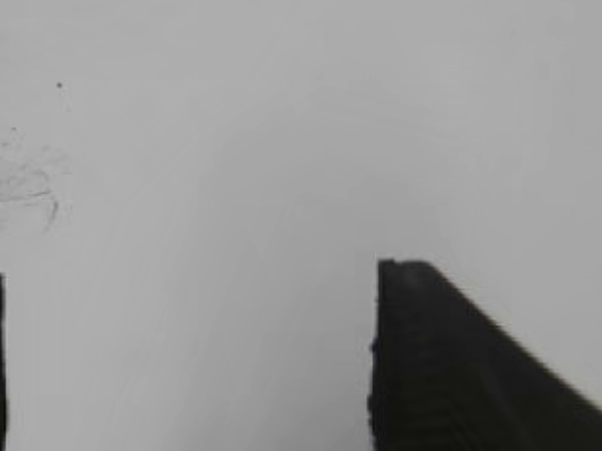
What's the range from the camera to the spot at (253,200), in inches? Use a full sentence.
Seen from the camera, the spot at (253,200) lies at a depth of 16 in.
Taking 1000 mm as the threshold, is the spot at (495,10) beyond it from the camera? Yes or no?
no
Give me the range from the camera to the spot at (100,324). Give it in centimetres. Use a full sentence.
The camera sees the spot at (100,324) at a depth of 38 cm.
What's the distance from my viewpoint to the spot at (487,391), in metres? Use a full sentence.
From the lens, the spot at (487,391) is about 0.09 m away.
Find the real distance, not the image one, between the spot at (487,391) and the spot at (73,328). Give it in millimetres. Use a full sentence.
The actual distance between the spot at (487,391) and the spot at (73,328) is close to 303 mm.
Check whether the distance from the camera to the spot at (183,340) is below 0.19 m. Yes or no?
no
